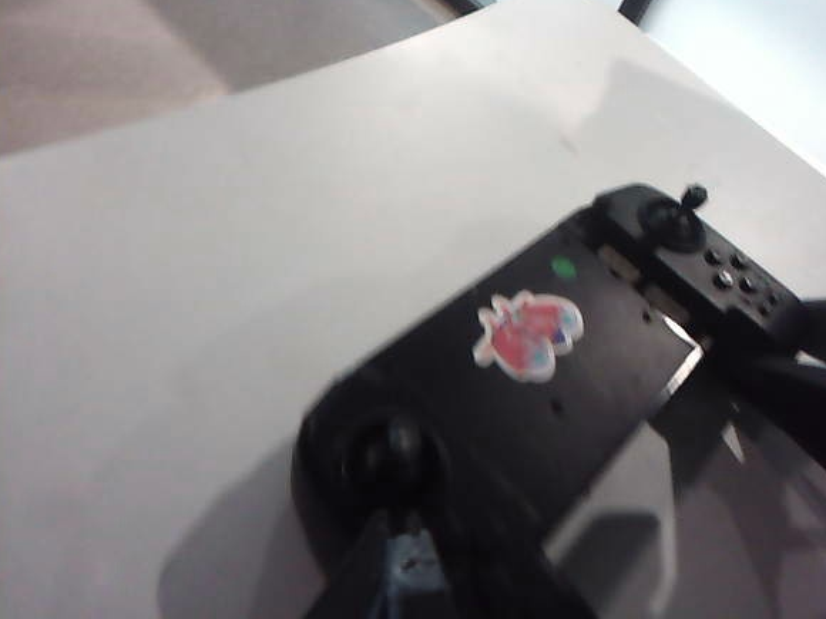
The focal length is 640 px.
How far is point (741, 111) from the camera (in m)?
0.448
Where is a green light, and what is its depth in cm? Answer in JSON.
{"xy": [563, 266], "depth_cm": 26.6}
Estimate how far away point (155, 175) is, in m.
0.267
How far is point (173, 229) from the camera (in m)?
0.254
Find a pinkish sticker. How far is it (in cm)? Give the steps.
Position in the image: (531, 327)
Opposite edges: (484, 329), (571, 344)
Apparent size = sqrt((571 - 484)**2 + (344 - 329)**2) = 88 px
True size ~ 3.4 cm
Depth = focal length * true size / apparent size = 640 * 3.4 / 88 = 24.7 cm
